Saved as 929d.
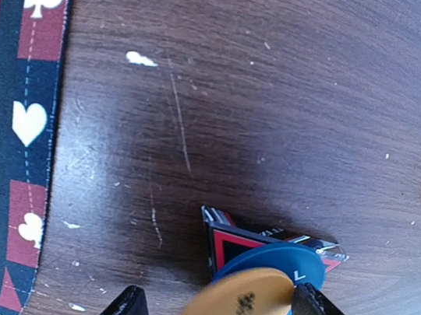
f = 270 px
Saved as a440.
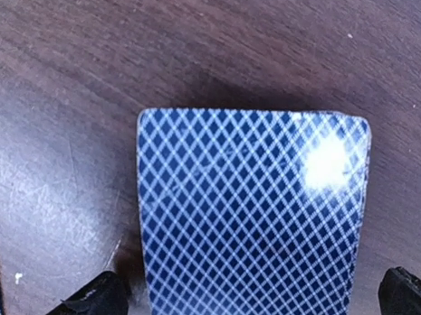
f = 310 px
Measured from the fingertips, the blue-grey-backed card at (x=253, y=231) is 3.5 cm away.
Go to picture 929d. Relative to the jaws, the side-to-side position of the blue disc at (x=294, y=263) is 2.7 cm right.
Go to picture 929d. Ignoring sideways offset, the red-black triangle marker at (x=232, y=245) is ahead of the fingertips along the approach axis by 0.5 cm.
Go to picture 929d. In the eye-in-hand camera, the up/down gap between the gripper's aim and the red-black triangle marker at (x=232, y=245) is 2.4 cm up.
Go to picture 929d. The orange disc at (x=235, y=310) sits 1.3 cm from the gripper's fingertips.
